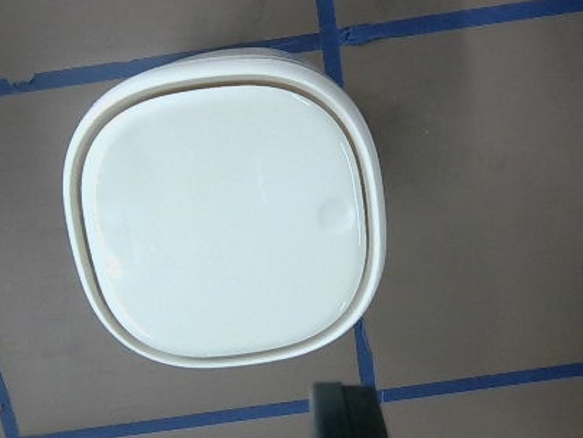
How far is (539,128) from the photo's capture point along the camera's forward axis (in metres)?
0.39

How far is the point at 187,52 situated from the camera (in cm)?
37.4

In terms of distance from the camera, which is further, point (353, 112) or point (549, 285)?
point (549, 285)

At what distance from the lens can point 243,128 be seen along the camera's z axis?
252 millimetres

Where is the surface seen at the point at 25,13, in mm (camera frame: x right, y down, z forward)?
(-149, -115, 366)

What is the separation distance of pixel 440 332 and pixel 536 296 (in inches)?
2.57

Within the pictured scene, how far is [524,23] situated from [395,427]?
0.897ft

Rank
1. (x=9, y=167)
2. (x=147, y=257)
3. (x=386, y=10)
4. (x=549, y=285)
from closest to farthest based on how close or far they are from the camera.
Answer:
(x=147, y=257) → (x=386, y=10) → (x=9, y=167) → (x=549, y=285)

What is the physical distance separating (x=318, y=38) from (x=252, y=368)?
0.709 feet

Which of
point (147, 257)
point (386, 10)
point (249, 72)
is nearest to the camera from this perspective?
point (249, 72)

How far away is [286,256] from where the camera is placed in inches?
10.61

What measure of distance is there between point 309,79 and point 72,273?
23.7 cm

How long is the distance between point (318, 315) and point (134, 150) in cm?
10.1

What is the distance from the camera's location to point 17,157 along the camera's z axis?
393 millimetres

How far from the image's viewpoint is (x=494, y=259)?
0.42 m

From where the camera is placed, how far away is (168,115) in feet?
0.82

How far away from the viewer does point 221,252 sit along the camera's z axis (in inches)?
10.56

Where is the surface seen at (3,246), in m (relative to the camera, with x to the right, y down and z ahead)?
(-0.177, 0.017, 0.411)

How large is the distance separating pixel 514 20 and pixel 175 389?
1.025ft

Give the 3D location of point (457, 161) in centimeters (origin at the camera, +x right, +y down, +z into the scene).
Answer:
(10.0, -3.5, 39.7)

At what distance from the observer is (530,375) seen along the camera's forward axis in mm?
445

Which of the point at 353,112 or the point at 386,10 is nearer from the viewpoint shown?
the point at 353,112

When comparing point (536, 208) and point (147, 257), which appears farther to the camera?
point (536, 208)
